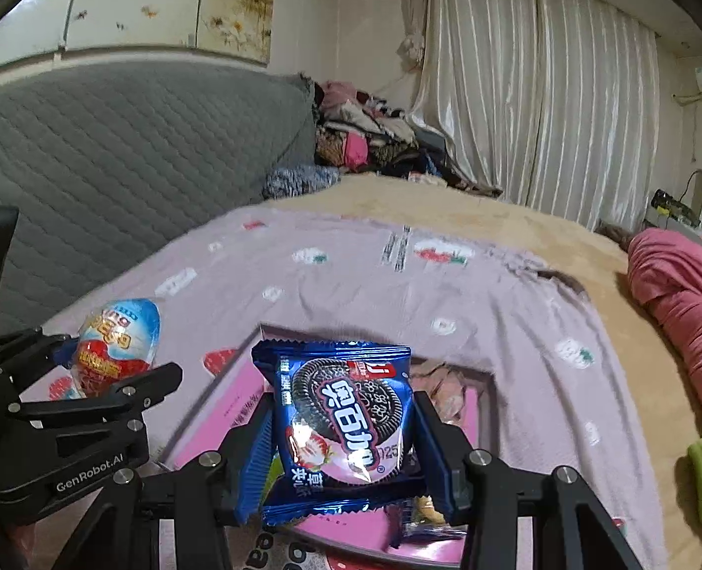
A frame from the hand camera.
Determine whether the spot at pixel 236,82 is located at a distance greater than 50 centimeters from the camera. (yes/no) Yes
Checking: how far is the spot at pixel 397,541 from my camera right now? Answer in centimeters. 17.7 centimeters.
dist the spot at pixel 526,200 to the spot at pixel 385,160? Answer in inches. Roughly 53.0 inches.
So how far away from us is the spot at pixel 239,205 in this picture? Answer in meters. Approximately 1.041 meters.
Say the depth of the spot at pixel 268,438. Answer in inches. Roughly 3.5 inches from the viewpoint.
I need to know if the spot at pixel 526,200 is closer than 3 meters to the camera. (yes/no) Yes
